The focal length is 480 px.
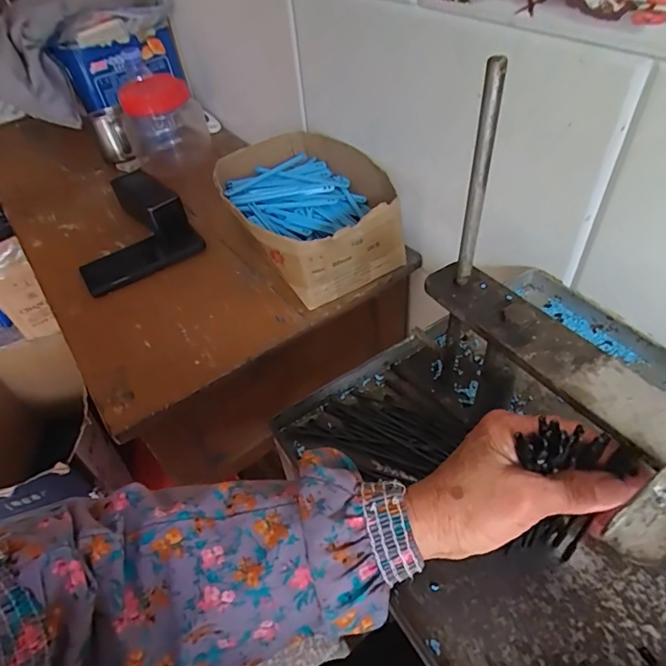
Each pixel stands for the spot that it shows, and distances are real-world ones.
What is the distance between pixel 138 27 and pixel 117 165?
24.5 centimetres

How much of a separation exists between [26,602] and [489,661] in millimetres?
251

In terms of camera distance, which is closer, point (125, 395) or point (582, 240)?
point (582, 240)

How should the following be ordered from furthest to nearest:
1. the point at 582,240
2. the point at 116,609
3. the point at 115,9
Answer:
the point at 115,9 > the point at 582,240 > the point at 116,609

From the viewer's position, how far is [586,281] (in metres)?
0.440

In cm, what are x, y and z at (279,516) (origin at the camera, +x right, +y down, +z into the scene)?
(-3.1, 10.4, 27.2)

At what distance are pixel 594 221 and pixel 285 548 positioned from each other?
359 millimetres

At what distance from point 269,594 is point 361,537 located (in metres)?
0.060

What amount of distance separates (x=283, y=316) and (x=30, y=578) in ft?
1.259

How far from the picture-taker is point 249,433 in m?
0.635

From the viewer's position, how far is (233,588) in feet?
0.827

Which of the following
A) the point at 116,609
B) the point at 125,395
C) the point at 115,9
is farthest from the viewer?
the point at 115,9

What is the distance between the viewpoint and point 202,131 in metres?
0.908

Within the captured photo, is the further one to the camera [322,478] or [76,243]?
[76,243]

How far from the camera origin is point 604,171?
379 millimetres

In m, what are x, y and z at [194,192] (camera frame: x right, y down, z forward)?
(-0.233, -0.236, 0.807)

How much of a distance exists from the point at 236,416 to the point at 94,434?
0.191 m

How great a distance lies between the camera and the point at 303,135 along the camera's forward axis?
681 millimetres

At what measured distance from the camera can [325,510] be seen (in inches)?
10.22

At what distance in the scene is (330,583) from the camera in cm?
25.3

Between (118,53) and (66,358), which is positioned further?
(118,53)

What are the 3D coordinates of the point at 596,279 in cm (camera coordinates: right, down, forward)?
(23.7, -4.8, 43.0)

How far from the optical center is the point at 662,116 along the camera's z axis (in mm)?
334
